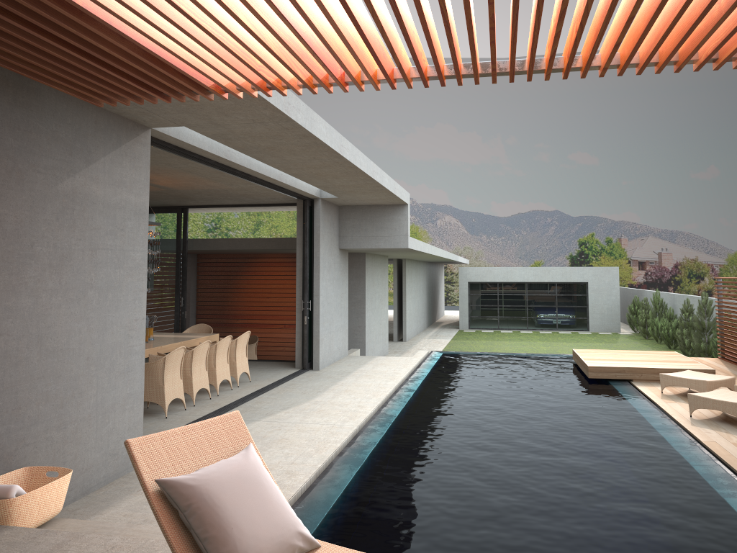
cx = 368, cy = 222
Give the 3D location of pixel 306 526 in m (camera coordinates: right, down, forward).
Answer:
(-0.45, 2.21, 4.63)

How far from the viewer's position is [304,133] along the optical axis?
658 cm

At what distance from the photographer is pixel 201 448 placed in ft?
9.75

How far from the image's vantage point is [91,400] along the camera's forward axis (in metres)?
5.35

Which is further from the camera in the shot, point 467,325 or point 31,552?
point 467,325

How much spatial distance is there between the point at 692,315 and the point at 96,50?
1937 cm

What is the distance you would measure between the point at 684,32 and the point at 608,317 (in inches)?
1015

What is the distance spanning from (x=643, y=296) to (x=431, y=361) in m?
17.5

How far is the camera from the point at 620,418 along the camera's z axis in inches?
317

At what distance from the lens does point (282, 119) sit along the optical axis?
596 cm

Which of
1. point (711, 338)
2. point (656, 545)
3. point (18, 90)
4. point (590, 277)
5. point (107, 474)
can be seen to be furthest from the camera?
point (590, 277)

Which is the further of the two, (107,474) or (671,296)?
(671,296)

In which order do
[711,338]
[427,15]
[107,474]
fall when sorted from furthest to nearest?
1. [711,338]
2. [107,474]
3. [427,15]

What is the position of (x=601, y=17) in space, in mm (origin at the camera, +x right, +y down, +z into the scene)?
(1181, -1042, 3226)

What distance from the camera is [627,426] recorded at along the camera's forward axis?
301 inches

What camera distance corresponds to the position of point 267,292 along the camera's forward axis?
17030mm

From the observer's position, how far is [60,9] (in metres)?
3.01

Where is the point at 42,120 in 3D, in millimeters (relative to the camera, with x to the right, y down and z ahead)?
(-2474, -776, 4820)

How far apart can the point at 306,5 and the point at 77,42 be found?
4.41 feet

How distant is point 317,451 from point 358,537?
2.18 m

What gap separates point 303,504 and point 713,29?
4358mm

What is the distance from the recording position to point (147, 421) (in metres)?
7.76
